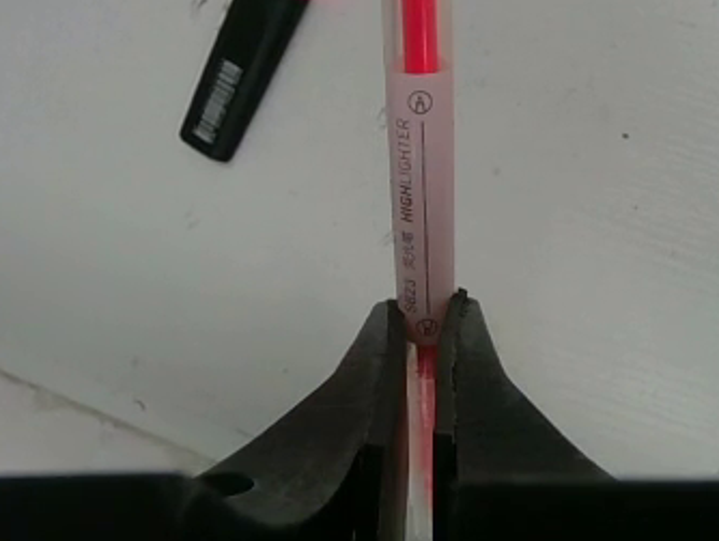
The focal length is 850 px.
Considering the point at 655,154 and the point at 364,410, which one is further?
the point at 655,154

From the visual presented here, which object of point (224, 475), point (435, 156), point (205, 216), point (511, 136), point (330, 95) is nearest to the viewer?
point (224, 475)

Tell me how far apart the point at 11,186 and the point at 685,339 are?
0.29 meters

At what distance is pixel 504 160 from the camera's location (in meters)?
0.31

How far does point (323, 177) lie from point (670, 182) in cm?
13.1

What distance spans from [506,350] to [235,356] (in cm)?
11.4

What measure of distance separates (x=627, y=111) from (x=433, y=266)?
7.28 inches

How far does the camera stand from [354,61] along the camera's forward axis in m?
0.32

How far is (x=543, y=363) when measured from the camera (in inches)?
12.37

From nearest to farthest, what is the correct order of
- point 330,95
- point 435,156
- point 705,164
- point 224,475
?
point 224,475 < point 435,156 < point 705,164 < point 330,95

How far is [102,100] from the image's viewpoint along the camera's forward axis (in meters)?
0.36

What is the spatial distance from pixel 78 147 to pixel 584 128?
0.694ft

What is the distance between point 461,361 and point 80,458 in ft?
1.06

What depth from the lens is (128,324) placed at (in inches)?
14.84

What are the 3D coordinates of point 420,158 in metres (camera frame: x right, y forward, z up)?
(0.009, 0.124, 0.016)

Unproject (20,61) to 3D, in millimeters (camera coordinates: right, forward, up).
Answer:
(-143, 374, 89)

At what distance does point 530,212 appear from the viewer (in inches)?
12.04

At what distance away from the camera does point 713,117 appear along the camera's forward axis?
0.28 metres

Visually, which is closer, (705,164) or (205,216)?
(705,164)

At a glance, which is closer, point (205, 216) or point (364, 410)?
point (364, 410)

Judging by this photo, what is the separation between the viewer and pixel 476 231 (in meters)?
0.31

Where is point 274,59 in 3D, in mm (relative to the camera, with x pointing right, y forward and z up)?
(-32, 322, 80)

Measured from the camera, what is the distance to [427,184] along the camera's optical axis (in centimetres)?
12.6
